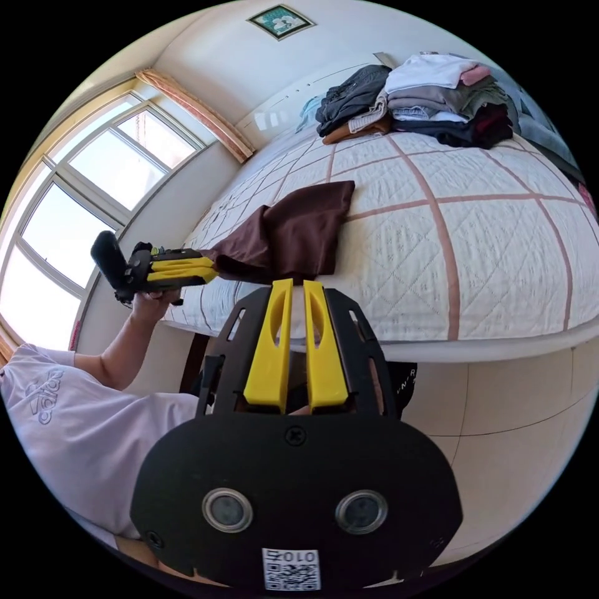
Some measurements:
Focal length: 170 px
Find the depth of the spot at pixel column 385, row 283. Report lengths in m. 0.165
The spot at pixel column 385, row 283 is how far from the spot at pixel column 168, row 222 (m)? 1.487
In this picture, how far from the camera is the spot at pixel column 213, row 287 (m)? 0.372
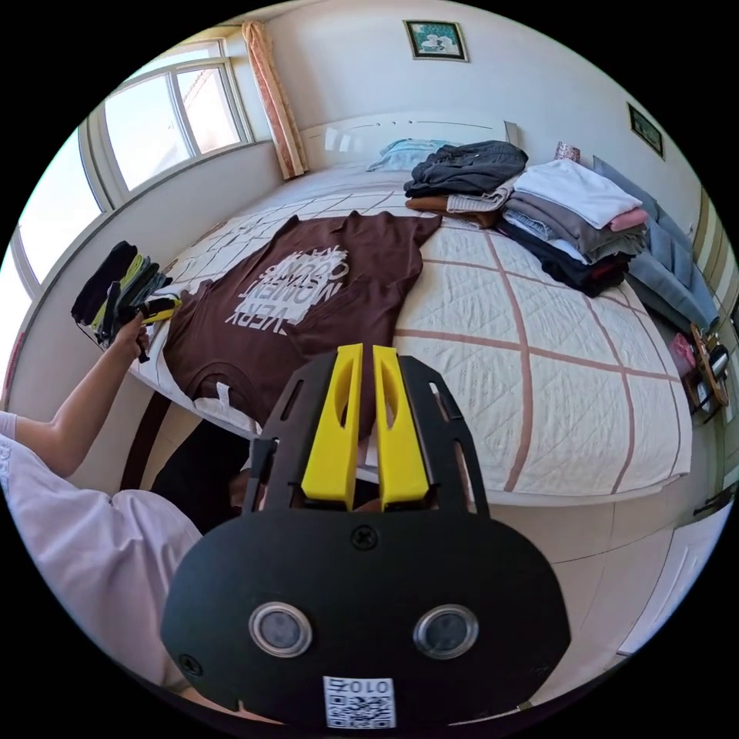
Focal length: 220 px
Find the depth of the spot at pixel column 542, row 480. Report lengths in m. 0.166
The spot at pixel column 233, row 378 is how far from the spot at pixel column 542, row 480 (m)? 0.388
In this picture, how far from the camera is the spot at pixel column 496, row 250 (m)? 0.332
